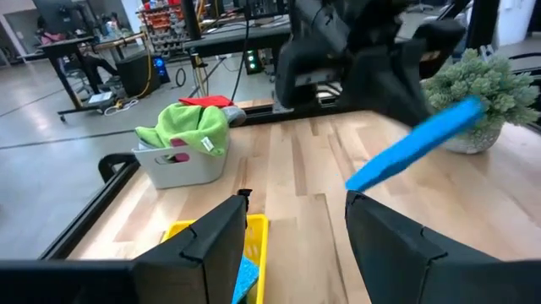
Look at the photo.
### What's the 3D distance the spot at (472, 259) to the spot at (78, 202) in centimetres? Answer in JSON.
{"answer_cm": 245.7}

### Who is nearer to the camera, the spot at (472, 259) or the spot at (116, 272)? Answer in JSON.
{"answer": "spot at (116, 272)"}

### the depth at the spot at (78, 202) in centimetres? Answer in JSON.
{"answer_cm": 199.4}

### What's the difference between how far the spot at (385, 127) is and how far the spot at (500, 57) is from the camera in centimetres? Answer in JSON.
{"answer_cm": 16.3}

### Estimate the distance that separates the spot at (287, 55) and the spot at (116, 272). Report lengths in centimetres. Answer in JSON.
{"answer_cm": 20.6}

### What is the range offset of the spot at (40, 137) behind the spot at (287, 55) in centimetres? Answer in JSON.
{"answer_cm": 304.1}

